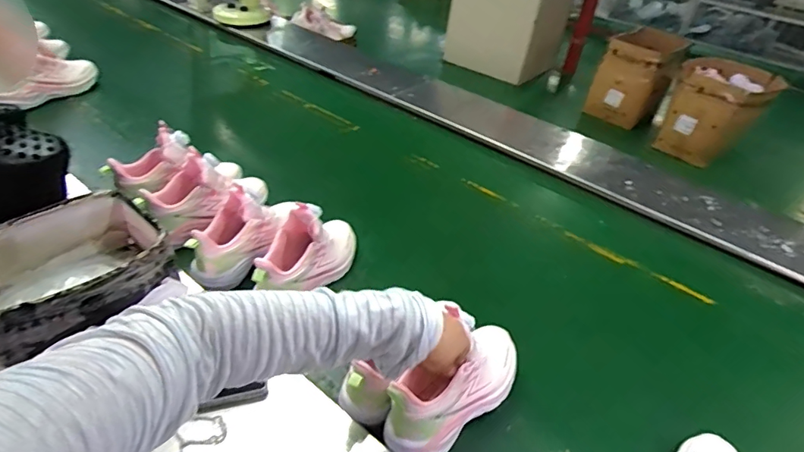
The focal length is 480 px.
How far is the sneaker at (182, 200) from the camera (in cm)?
87.1
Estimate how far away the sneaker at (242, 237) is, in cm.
78.2
